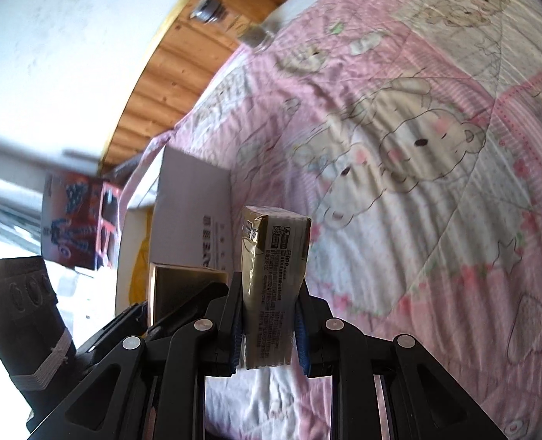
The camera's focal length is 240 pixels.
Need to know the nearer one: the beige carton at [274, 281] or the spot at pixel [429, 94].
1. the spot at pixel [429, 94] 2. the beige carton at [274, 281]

2

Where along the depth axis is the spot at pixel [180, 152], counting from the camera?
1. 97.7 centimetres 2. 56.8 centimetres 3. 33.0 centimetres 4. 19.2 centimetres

3

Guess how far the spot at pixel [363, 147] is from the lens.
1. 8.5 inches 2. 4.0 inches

1

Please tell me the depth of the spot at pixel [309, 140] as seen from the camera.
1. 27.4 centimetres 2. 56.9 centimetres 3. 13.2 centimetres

1

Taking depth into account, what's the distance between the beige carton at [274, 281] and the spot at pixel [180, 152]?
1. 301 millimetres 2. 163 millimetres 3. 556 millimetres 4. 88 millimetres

1

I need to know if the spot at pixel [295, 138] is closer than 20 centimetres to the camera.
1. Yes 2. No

2

